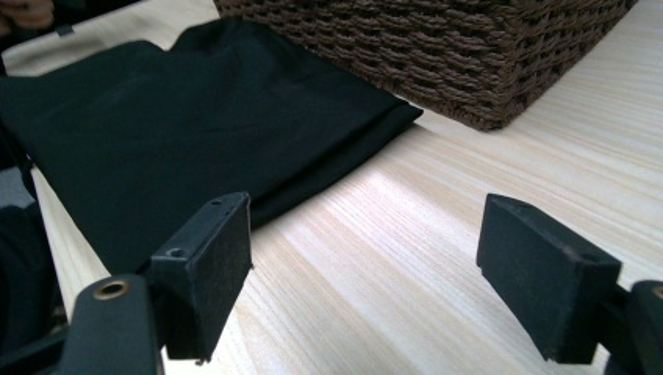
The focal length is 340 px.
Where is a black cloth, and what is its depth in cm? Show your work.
Location: (155, 128)
Endpoints: (51, 181), (349, 73)
Apparent size = sqrt((349 - 51)^2 + (181 - 73)^2) = 317 px
Physical size ≈ 20.2 cm
Depth = focal length * physical size / apparent size = 340 * 20.2 / 317 = 21.7 cm
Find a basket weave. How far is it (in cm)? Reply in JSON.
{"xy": [471, 57], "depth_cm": 19.1}
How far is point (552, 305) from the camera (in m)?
0.072
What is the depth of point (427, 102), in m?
0.234
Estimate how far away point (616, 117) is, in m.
0.203
